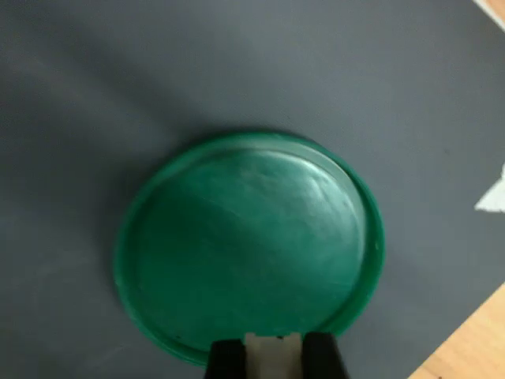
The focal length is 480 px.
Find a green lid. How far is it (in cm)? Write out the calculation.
Location: (248, 245)
Endpoints: (114, 273), (378, 213)
Size in the image = √((378 − 114)² + (273 − 213)²) = 271 px
Actual size ≈ 8.9 cm
Depth = focal length × actual size ÷ size in the image = 480 × 8.9 ÷ 271 = 15.8 cm
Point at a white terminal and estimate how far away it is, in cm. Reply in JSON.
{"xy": [272, 353], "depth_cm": 10.3}
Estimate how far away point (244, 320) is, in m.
0.169
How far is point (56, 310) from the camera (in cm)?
16.2
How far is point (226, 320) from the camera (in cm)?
16.8
